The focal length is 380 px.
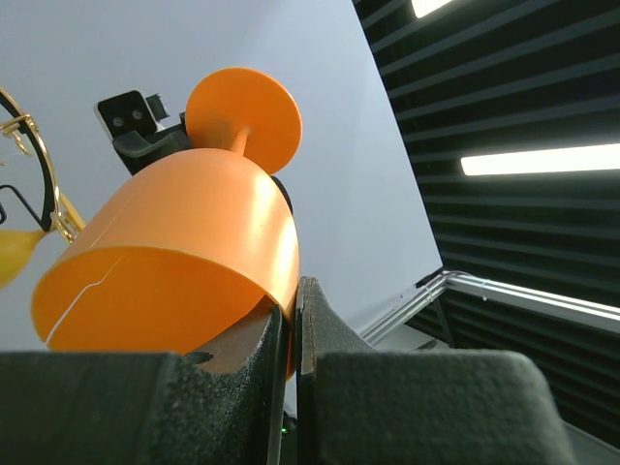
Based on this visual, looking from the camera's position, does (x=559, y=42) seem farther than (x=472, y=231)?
No

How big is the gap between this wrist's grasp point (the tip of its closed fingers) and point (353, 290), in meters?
0.747

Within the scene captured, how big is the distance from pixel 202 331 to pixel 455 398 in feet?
0.472

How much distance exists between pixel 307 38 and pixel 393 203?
1.327 ft

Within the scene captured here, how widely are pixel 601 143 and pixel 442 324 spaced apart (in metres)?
1.916

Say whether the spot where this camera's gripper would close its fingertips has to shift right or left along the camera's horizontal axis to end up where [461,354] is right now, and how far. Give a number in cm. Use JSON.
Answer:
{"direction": "right", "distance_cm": 2.1}

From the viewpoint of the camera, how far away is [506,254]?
2.395 m

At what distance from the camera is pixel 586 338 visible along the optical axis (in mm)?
2189

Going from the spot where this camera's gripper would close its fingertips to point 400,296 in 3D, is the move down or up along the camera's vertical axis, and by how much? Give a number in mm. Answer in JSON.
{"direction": "down", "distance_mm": 130}

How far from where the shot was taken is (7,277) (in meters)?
0.477

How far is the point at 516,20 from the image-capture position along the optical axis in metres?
1.730

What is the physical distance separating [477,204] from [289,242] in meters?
2.479

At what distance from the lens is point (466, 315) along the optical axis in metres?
2.935

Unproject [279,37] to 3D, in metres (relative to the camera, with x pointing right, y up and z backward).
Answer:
(-0.066, 0.388, -0.730)

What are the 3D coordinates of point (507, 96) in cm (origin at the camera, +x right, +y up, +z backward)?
(99.9, 72.8, -194.2)

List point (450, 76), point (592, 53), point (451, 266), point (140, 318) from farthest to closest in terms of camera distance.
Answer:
1. point (451, 266)
2. point (450, 76)
3. point (592, 53)
4. point (140, 318)

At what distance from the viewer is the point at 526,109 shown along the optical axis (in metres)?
1.890

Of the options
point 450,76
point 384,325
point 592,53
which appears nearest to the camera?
point 384,325

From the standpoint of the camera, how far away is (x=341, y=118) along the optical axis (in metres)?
0.808

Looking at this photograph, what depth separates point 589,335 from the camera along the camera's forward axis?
7.101 feet

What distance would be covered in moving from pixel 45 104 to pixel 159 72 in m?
0.189

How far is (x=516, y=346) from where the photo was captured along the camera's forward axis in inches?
103.06

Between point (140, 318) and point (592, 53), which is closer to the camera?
point (140, 318)

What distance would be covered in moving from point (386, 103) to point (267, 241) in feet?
2.663

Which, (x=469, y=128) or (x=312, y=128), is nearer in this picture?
(x=312, y=128)

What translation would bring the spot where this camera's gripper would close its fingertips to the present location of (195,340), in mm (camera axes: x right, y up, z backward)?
(-42, -24, -9)

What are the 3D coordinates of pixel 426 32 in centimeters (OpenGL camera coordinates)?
(64.1, 116.2, -213.3)
